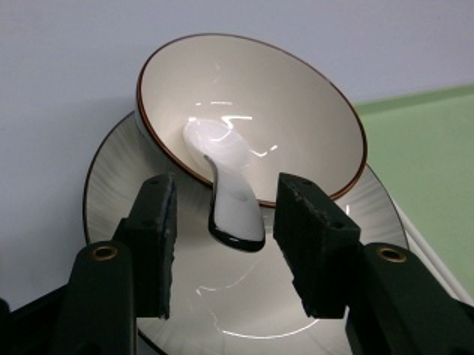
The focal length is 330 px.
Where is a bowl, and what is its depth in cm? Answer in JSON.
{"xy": [222, 78], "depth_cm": 19.5}
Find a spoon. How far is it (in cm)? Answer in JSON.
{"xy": [216, 146], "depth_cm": 19.2}
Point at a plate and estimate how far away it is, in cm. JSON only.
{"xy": [239, 318], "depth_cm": 16.5}
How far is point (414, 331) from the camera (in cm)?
4.9
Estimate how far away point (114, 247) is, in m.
0.070
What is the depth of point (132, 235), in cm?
7.2
